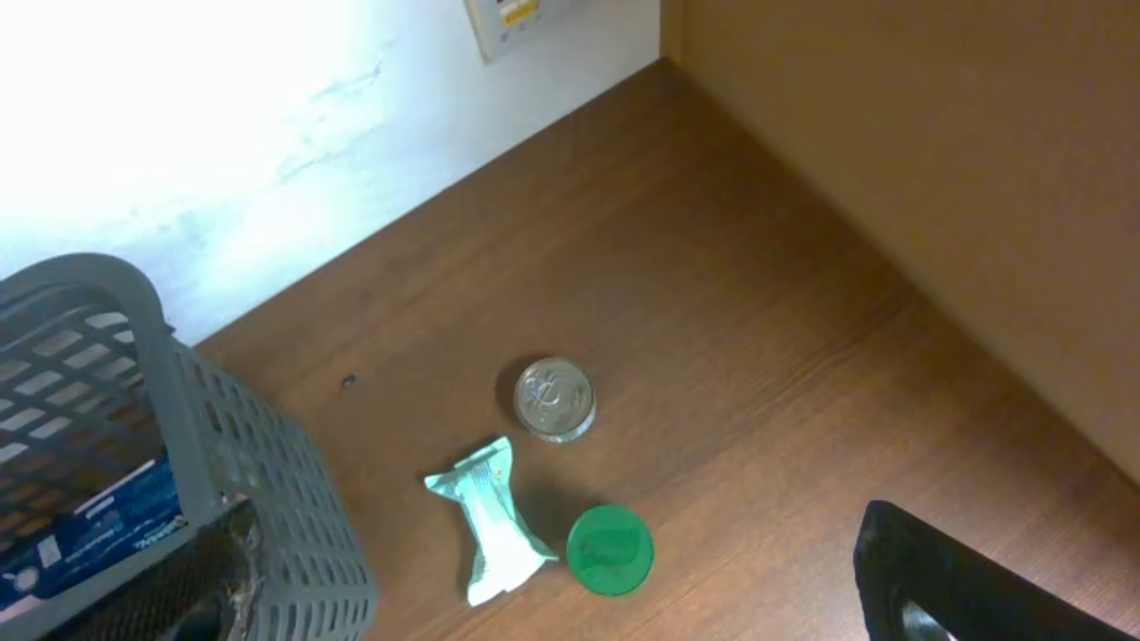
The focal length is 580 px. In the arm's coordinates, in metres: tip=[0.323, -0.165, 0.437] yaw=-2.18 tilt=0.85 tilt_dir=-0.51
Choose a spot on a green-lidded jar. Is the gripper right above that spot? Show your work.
Green-lidded jar: pixel (611, 536)
Where the gripper would land: (620, 563)
Error right in the image: about -0.006 m
Error up in the image: about 0.019 m
Image right, in the arm's axes = (cos(yaw), sin(yaw)) = (cos(-2.18), sin(-2.18)) = (-0.572, -0.820)
Image up, in the arm's axes = (-sin(yaw), cos(yaw)) = (0.820, -0.572)
Move = error right * image right + error up * image up = -0.006 * (-0.572, -0.820) + 0.019 * (0.820, -0.572) = (0.019, -0.006) m
Goal = tip + move = (0.323, -0.165) + (0.019, -0.006) = (0.342, -0.171) m
Length of the move = sqrt(0.019^2 + (-0.006)^2) = 0.01992 m
Lined up (within 0.02 m)? 0.01992 < 0.02, so yes
